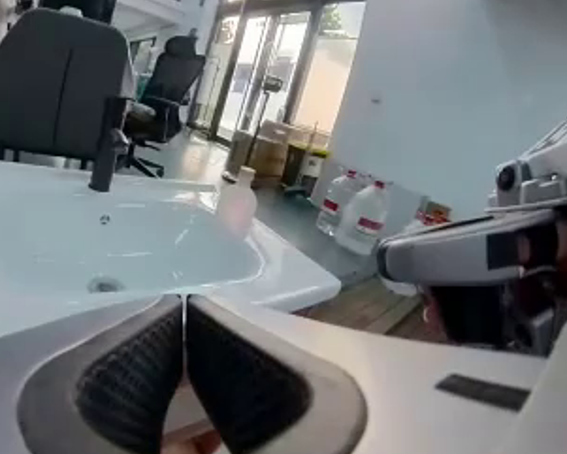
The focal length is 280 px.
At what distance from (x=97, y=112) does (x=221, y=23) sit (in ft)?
17.097

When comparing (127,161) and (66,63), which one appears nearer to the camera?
(66,63)

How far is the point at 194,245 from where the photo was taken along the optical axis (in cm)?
47.7

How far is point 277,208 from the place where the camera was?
2.505m

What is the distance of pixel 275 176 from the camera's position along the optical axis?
328.6cm

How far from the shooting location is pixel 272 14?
373.1cm

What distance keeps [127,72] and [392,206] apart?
100.67 inches

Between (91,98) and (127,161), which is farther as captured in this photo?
(127,161)

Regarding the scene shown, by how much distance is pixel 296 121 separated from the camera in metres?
3.732

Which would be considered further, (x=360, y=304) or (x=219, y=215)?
(x=360, y=304)

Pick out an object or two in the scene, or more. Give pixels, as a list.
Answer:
- sink (44, 245)

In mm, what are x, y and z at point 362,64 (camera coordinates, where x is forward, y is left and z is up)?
(2767, -916, 1599)

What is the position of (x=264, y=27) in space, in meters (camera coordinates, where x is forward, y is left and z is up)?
(3.866, 0.102, 3.096)

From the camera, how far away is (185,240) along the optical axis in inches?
19.02

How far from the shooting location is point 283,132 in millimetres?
3286

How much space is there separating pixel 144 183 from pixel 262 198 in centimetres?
206.9

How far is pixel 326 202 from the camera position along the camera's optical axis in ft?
7.667

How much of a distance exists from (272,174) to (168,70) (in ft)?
5.708
